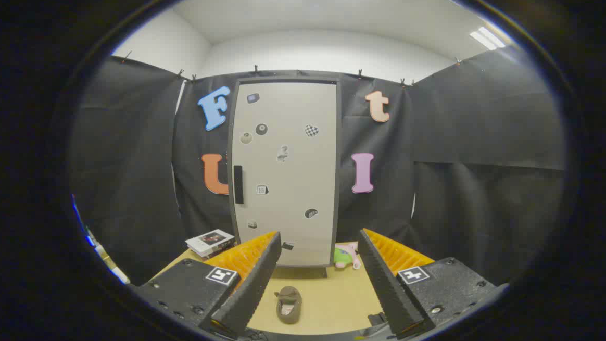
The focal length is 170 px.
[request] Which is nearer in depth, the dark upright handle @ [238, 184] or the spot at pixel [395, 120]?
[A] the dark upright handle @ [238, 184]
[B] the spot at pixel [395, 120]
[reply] [A] the dark upright handle @ [238, 184]
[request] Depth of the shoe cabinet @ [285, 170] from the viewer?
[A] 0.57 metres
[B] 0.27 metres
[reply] [A] 0.57 metres
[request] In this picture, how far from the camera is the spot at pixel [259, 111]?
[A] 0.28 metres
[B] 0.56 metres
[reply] [B] 0.56 metres
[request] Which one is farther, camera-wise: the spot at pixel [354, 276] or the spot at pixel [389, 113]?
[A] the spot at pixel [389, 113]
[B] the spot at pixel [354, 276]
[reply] [A] the spot at pixel [389, 113]
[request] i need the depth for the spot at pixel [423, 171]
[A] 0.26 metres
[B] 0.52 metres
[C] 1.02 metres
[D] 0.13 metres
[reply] [C] 1.02 metres
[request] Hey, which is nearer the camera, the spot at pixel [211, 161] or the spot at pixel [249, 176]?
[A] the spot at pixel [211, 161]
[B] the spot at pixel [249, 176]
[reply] [B] the spot at pixel [249, 176]
